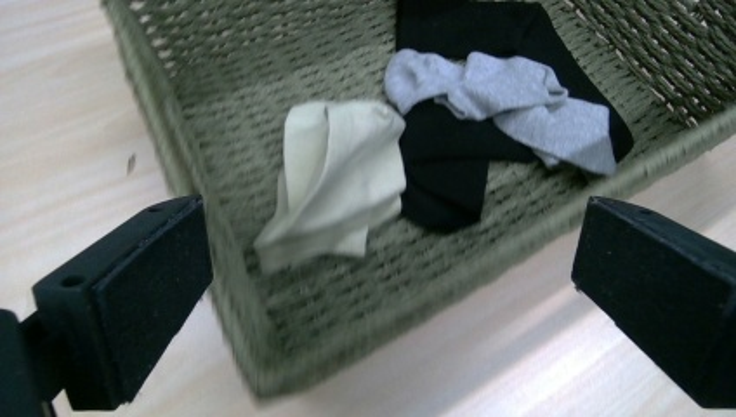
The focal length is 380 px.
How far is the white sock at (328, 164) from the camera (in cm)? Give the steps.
Actual size ≈ 10.5 cm
Edge pixels: (327, 104), (331, 253)
Apparent size = sqrt((331 - 327)^2 + (253 - 104)^2) = 149 px
Distance = focal length * actual size / apparent size = 380 * 10.5 / 149 = 26.8 cm
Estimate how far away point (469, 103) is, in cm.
29.0
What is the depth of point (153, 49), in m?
0.272
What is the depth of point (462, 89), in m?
0.291
